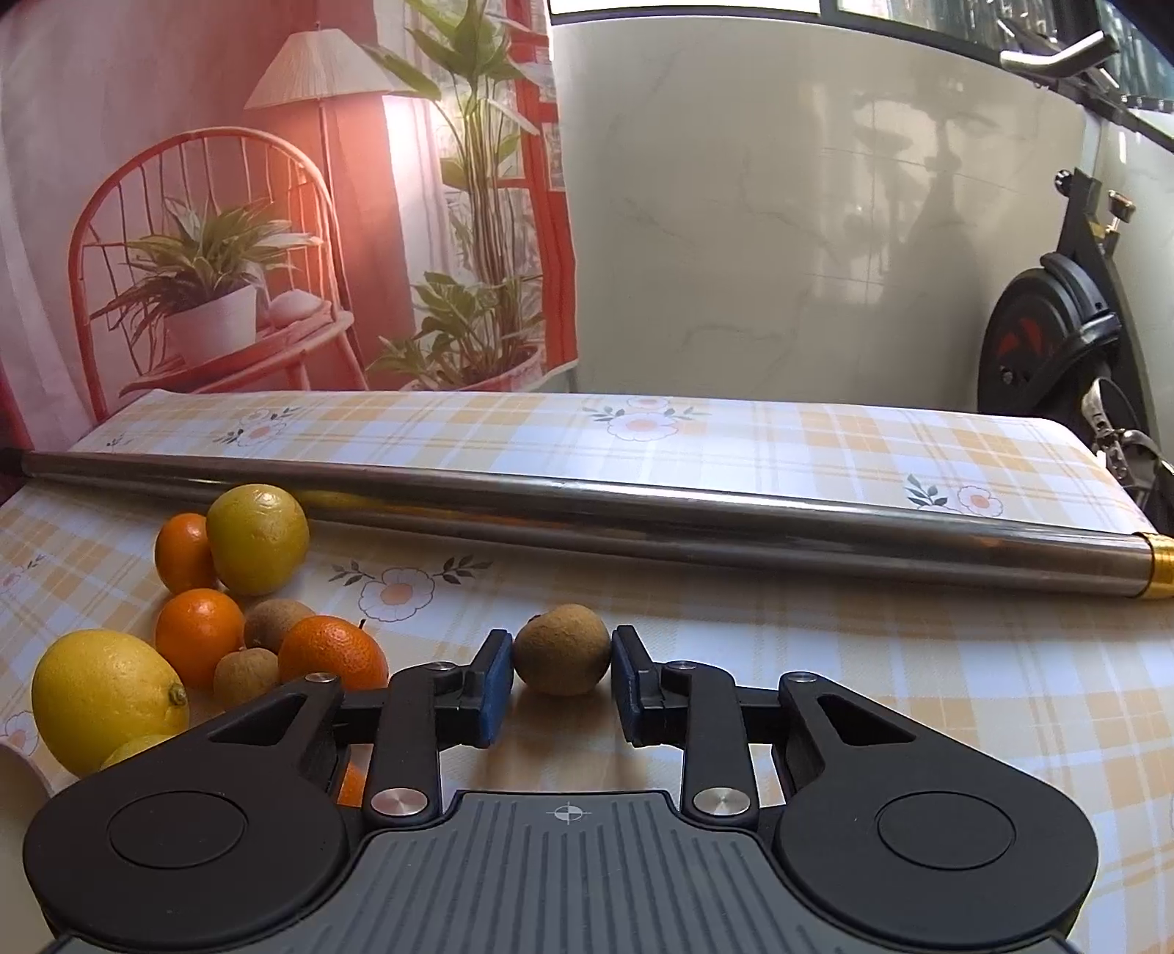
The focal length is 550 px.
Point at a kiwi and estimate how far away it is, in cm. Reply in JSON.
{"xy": [564, 647], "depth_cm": 13.2}
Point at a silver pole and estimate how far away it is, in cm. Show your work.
Location: (715, 528)
Endpoints: (595, 553), (601, 481)
Size in the image = sqrt((601 - 595)^2 + (553 - 481)^2) = 72 px
Actual size: about 2.7 cm
Distance from the camera = focal length * actual size / size in the image = 550 * 2.7 / 72 = 20.6 cm
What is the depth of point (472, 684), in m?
0.101
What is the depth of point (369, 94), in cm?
61.5
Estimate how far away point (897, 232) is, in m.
0.941
